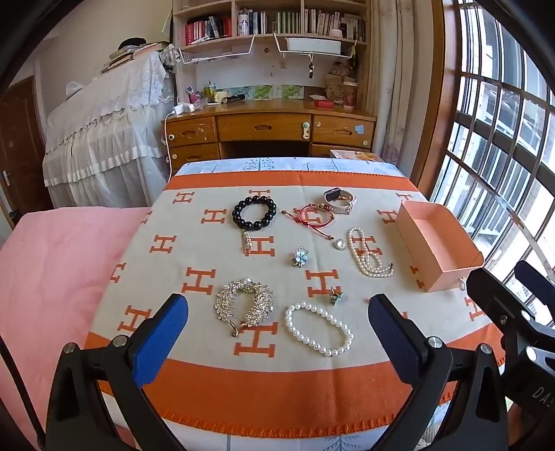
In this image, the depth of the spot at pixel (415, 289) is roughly 0.262 m.
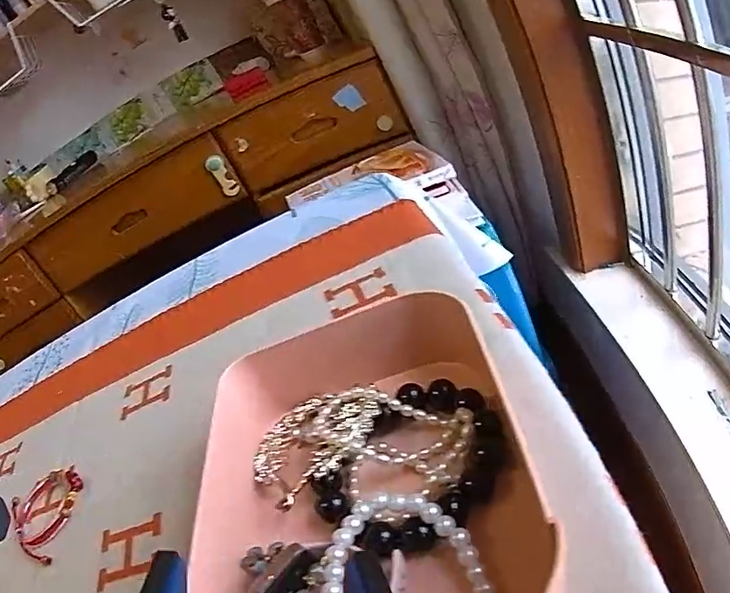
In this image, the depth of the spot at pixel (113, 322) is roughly 0.524 m.
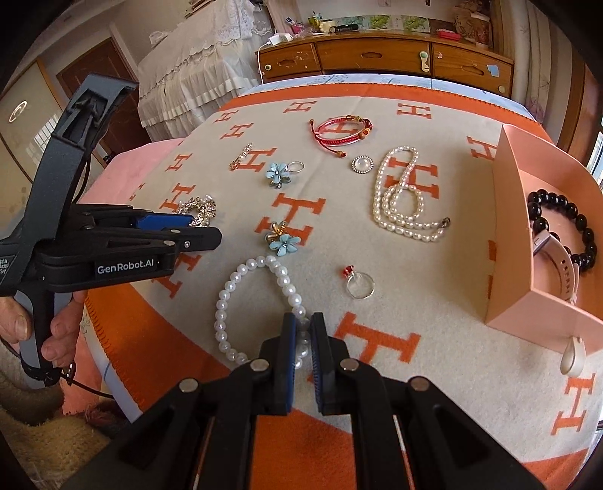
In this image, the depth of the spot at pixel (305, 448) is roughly 0.093 m.
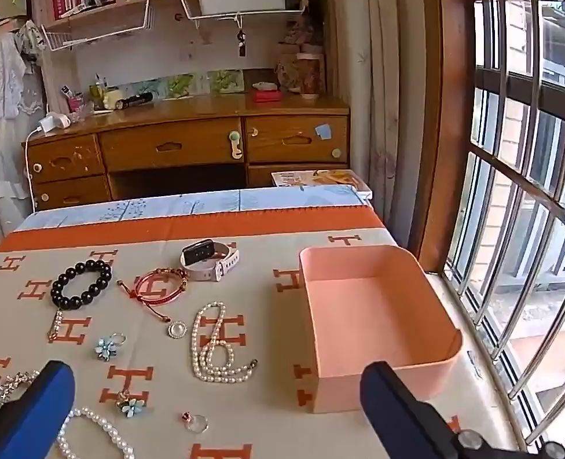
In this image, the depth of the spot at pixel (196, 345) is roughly 0.323 m.
